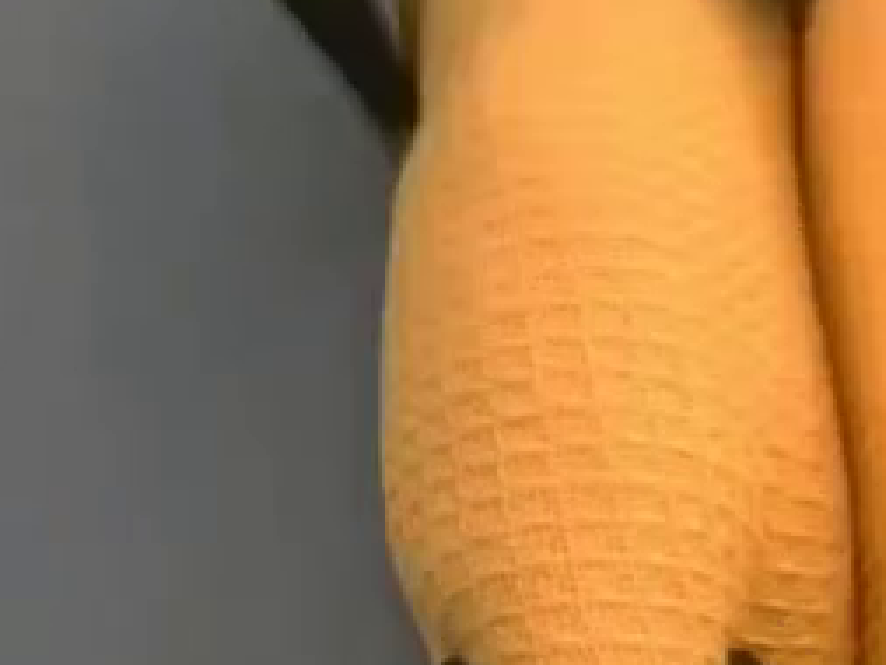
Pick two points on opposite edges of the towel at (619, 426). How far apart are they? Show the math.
Actual size ≈ 4.5 cm
Edges: (381, 448), (835, 407)
Size in pixels = sqrt((835 - 381)^2 + (448 - 407)^2) = 456 px
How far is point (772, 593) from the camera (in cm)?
10.4
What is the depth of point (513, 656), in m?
0.092
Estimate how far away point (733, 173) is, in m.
0.114
